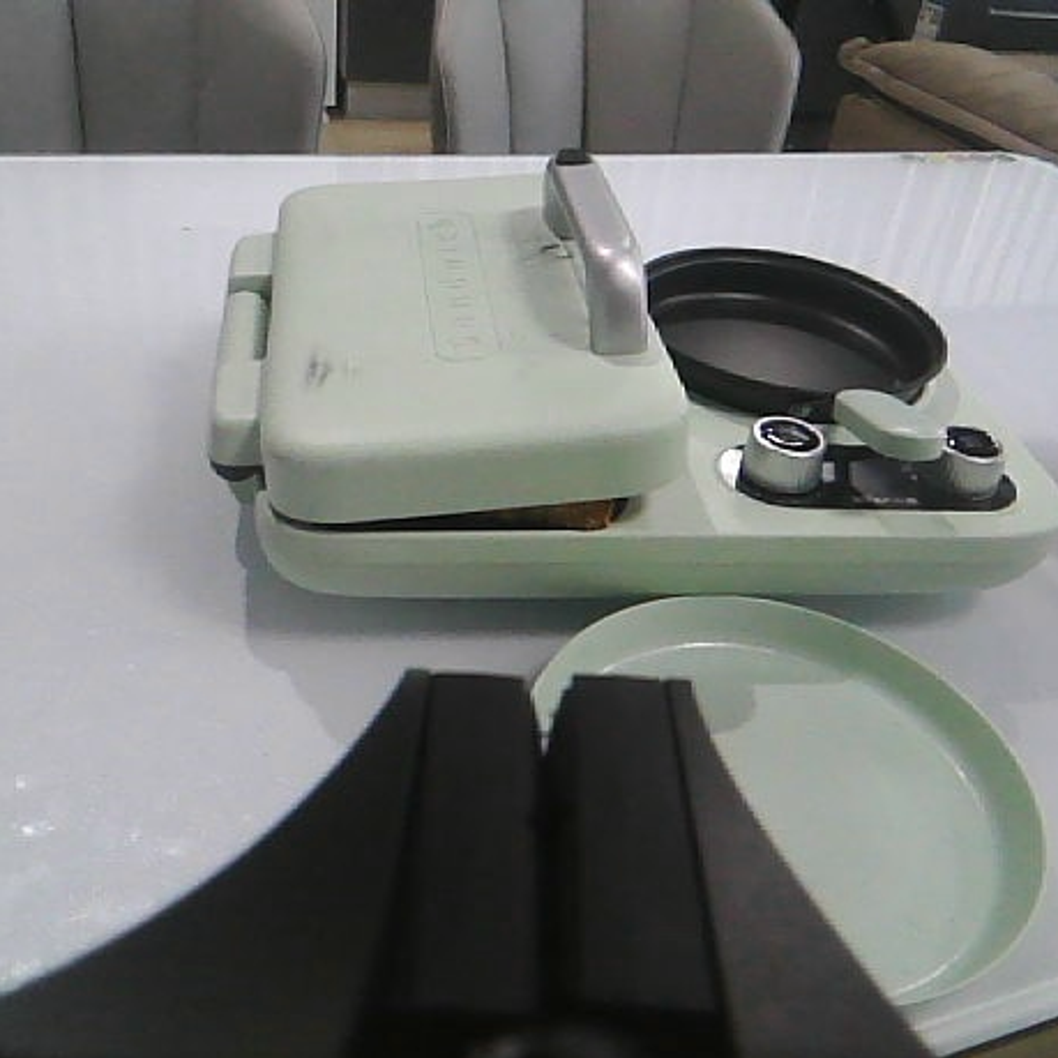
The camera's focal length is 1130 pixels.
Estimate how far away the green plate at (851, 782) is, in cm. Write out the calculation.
Physical size ≈ 17.5 cm
Edges: (624, 610), (1025, 925)
Size in the image = √((1025 - 624)² + (925 - 610)²) = 510 px
Depth = focal length × physical size / size in the image = 1130 × 17.5 / 510 = 38.8 cm
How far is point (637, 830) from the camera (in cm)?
8.9
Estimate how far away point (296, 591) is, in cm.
47.7
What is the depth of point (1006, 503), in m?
0.486
